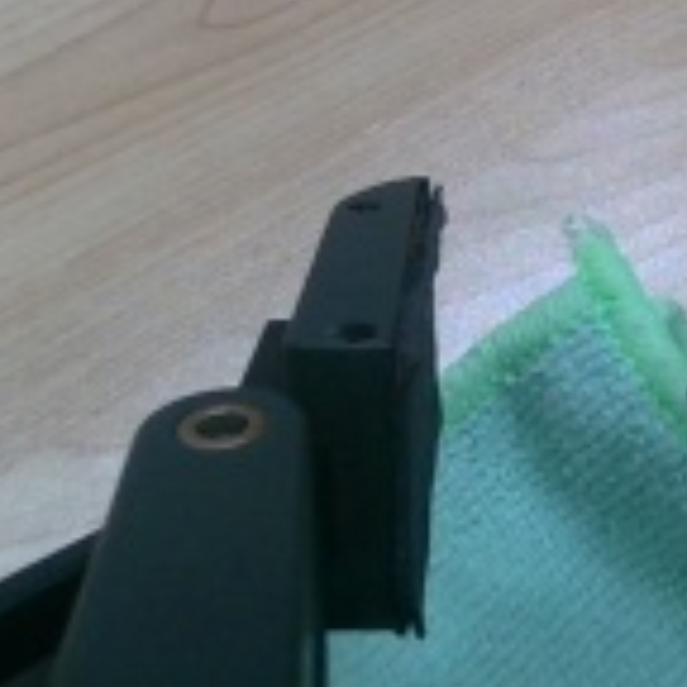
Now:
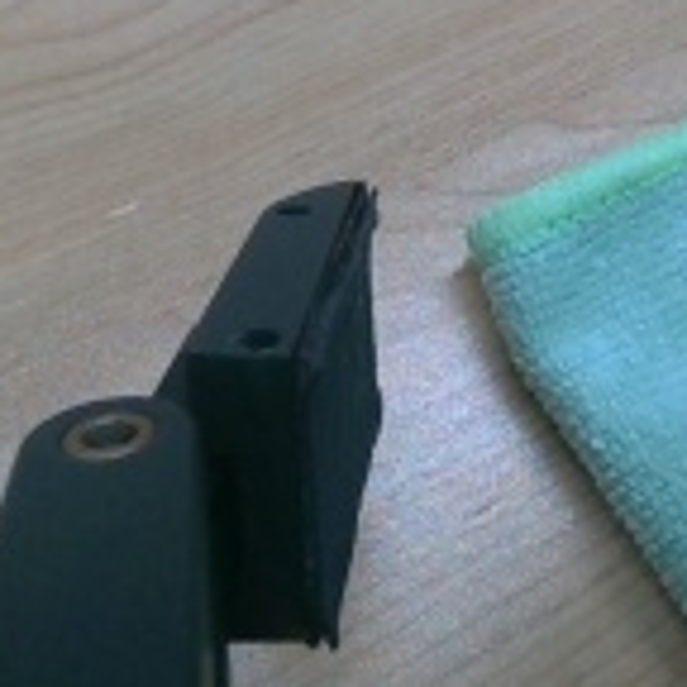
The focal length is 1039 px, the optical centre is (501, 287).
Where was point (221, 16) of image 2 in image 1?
out of view
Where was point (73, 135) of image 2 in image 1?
out of view
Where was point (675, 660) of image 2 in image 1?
out of view
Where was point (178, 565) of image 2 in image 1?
on the gripper
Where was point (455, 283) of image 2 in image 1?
out of view
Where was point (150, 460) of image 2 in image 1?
on the gripper
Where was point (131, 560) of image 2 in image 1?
on the gripper
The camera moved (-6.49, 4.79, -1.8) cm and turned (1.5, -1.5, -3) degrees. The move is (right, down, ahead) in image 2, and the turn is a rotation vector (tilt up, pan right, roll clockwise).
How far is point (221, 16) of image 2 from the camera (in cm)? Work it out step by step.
In image 1: out of view, so can't triangulate
Depth ≈ 16.0 cm
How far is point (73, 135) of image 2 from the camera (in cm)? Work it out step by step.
In image 1: out of view, so can't triangulate
Depth ≈ 14.7 cm
